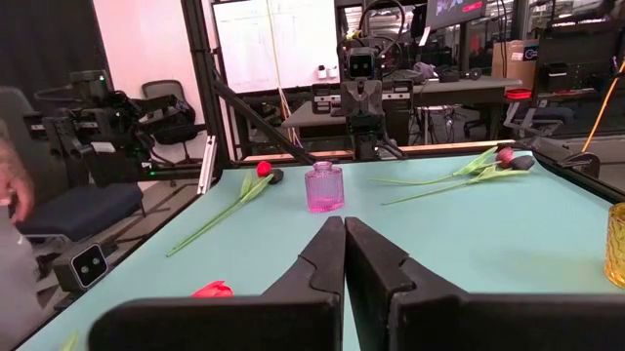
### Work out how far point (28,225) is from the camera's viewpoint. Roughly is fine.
142 centimetres

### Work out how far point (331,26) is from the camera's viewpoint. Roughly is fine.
315 centimetres

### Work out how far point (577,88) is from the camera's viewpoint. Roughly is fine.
206 centimetres

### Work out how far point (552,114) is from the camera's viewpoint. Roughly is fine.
310 centimetres

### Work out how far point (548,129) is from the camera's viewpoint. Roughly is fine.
313 centimetres

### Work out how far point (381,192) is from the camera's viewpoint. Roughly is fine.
61 centimetres

